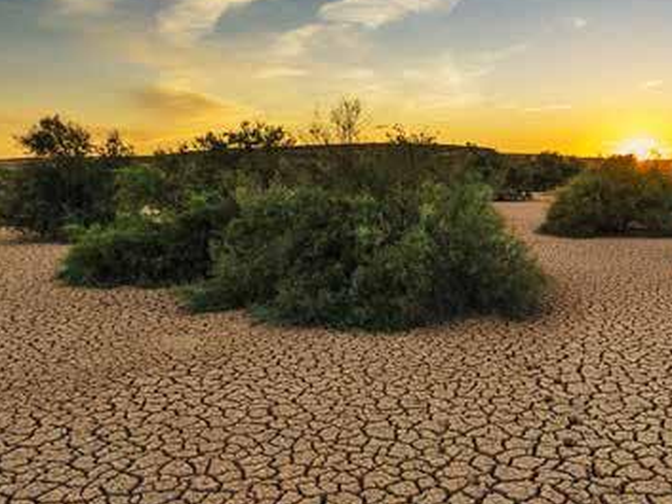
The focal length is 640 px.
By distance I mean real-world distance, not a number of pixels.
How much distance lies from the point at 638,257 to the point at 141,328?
9421 mm

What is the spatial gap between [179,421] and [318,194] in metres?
4.63

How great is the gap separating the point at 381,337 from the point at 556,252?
7.48 meters

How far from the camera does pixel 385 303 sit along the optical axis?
8.09 meters

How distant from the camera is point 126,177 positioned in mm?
14502

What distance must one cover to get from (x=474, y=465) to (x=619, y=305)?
206 inches

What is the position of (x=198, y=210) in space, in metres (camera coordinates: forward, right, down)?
(11.72, -2.08, -0.62)

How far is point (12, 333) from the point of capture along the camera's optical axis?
867 centimetres

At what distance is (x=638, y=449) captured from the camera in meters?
4.18

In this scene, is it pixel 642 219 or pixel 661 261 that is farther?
pixel 642 219

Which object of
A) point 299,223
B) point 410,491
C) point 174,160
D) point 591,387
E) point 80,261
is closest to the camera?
point 410,491

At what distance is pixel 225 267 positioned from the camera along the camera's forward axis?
9724 millimetres

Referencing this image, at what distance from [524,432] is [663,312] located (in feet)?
14.4

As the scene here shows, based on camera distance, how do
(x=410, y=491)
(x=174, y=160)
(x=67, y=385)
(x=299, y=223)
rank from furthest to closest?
(x=174, y=160)
(x=299, y=223)
(x=67, y=385)
(x=410, y=491)

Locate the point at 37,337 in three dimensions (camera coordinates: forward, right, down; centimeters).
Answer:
(844, -326, 106)

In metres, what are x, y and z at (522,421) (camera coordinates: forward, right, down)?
(4.90, 1.52, 1.38)

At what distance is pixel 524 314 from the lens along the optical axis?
8064mm

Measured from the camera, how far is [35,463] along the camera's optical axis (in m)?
5.02

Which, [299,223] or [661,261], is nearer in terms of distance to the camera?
[299,223]

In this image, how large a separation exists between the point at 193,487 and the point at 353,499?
1071mm

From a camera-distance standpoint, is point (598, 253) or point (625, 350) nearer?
point (625, 350)

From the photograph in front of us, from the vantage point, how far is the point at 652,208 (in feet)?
52.9

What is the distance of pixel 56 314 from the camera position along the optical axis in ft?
31.6
